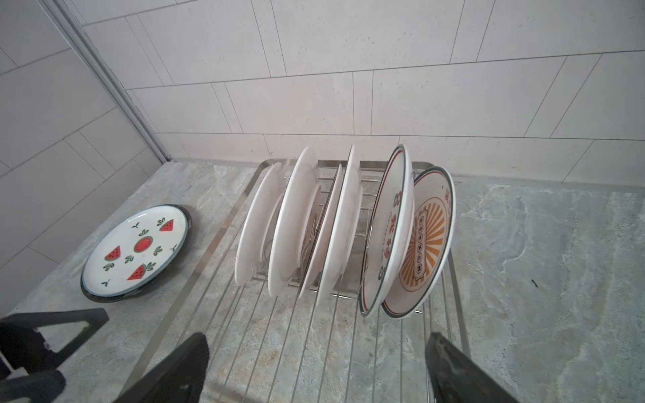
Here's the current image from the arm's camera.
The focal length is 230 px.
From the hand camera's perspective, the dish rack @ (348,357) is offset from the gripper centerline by 208 millimetres down.
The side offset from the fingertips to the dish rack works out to 54 millimetres right.
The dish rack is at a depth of 306 millimetres.
